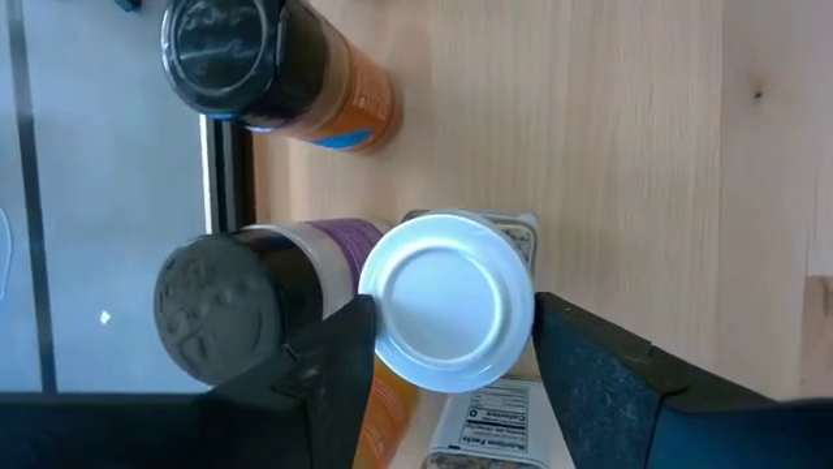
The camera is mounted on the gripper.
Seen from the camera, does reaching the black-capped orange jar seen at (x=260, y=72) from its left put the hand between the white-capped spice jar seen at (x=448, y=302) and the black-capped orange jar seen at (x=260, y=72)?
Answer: no
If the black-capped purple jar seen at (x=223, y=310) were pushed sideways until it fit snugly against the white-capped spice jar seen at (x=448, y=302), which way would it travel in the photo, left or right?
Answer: right
